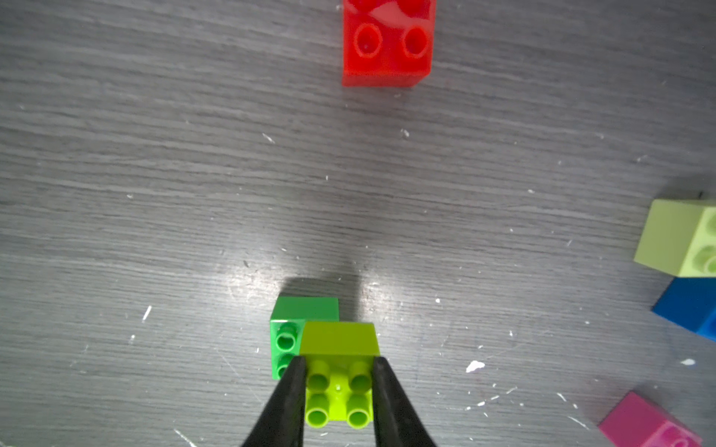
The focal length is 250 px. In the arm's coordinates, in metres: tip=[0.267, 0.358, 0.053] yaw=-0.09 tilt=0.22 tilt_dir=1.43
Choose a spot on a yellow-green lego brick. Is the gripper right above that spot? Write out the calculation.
Yellow-green lego brick: at (339, 340)
Spot straight below the gripper: (347, 368)
Gap right in the picture ≈ -0.004 m
Gap up in the picture ≈ 0.006 m
Picture right, in the arm's axes = (cos(yaw), sin(yaw)) = (cos(-0.09), sin(-0.09)) = (0.996, -0.090)
Picture up, in the arm's axes = (-sin(yaw), cos(yaw)) = (0.090, 0.996)
Move = gap right × picture right + gap up × picture up = -0.004 × (0.996, -0.090) + 0.006 × (0.090, 0.996) = (-0.003, 0.006) m
New position = tip + move = (0.267, 0.358) + (-0.003, 0.006) = (0.264, 0.364) m
Length of the move = √((-0.003)² + 0.006²) = 0.007 m
Lined up (within 0.02 m)? 0.007 < 0.02, so yes
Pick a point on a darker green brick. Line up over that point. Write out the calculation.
Darker green brick: at (301, 309)
Spot straight below the gripper: (347, 368)
Gap right in the picture ≈ -0.023 m
Gap up in the picture ≈ 0.006 m
Picture right, in the arm's axes = (cos(yaw), sin(yaw)) = (cos(-0.09), sin(-0.09)) = (0.996, -0.090)
Picture up, in the arm's axes = (-sin(yaw), cos(yaw)) = (0.090, 0.996)
Move = gap right × picture right + gap up × picture up = -0.023 × (0.996, -0.090) + 0.006 × (0.090, 0.996) = (-0.022, 0.008) m
New position = tip + move = (0.267, 0.358) + (-0.022, 0.008) = (0.245, 0.366) m
Length of the move = √((-0.022)² + 0.008²) = 0.023 m
Already lined up (within 0.02 m)? 0.023 ≥ 0.02, so no
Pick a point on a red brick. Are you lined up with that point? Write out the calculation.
Red brick: at (387, 46)
Spot straight below the gripper: (347, 368)
Gap right in the picture ≈ 0.012 m
Gap up in the picture ≈ 0.108 m
Picture right, in the arm's axes = (cos(yaw), sin(yaw)) = (cos(-0.09), sin(-0.09)) = (0.996, -0.090)
Picture up, in the arm's axes = (-sin(yaw), cos(yaw)) = (0.090, 0.996)
Move = gap right × picture right + gap up × picture up = 0.012 × (0.996, -0.090) + 0.108 × (0.090, 0.996) = (0.022, 0.106) m
New position = tip + move = (0.267, 0.358) + (0.022, 0.106) = (0.289, 0.464) m
Length of the move = √(0.022² + 0.106²) = 0.108 m
Lined up (within 0.02 m)? 0.108 ≥ 0.02, so no
